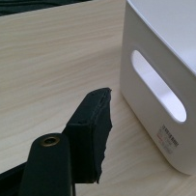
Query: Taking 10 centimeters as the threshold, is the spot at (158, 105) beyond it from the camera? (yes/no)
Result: yes
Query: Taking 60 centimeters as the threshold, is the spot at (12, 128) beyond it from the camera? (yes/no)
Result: no
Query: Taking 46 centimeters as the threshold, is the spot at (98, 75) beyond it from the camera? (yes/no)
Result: no
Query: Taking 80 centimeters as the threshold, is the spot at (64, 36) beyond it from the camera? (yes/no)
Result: no
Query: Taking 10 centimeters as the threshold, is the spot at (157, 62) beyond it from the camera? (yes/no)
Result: yes
